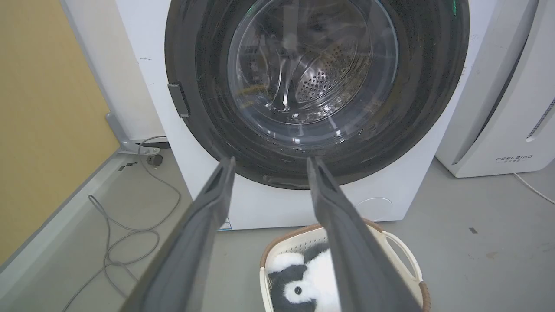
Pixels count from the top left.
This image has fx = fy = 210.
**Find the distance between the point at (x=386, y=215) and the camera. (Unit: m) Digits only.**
0.623

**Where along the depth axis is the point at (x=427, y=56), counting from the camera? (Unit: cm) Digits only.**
33.4

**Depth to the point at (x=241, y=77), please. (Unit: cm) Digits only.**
40.8

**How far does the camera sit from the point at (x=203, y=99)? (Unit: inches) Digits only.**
15.1

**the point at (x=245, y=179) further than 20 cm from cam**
yep

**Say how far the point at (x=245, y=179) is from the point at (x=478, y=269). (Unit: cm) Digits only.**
66.7

